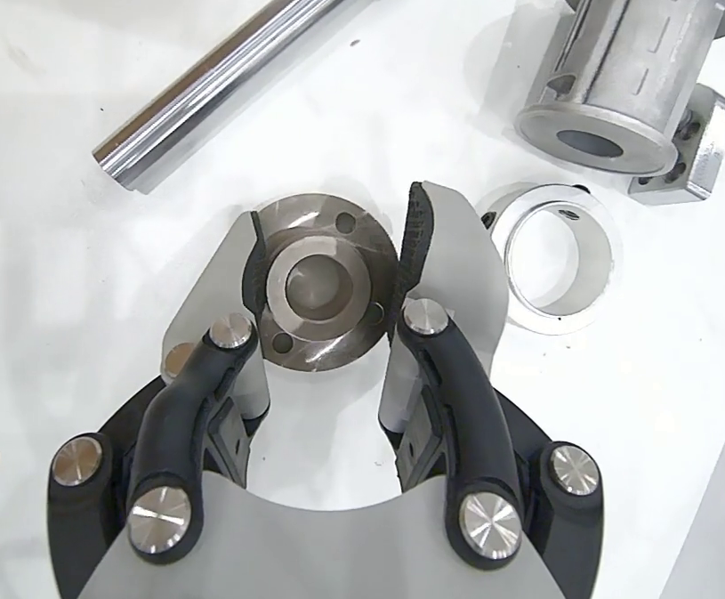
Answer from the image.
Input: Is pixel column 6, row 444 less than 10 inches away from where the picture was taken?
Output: Yes
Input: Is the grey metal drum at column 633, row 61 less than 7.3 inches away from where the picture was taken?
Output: Yes
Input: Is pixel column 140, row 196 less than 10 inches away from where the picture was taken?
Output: Yes
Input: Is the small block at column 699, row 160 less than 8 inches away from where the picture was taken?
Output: Yes
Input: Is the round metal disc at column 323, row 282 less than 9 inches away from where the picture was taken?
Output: Yes
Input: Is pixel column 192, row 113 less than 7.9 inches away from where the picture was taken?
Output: Yes
